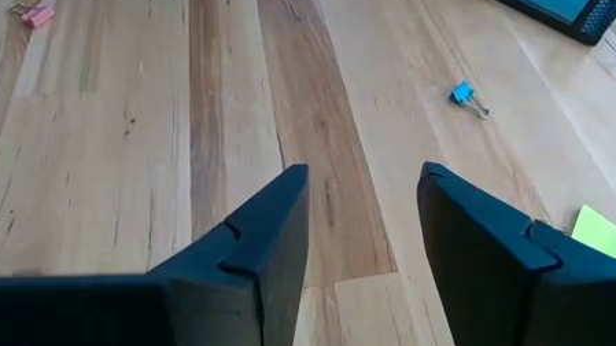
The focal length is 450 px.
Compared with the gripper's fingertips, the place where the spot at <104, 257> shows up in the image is lower.
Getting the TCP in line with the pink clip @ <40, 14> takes 18 cm left and 1 cm up.
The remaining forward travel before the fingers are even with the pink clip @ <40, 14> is 17 cm.
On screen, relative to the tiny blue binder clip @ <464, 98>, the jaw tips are lower.
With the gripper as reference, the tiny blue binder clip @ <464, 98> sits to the right.
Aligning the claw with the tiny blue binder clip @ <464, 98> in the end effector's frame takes 7 cm right and 3 cm down.
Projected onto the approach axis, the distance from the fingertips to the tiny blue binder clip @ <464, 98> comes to 16 cm.
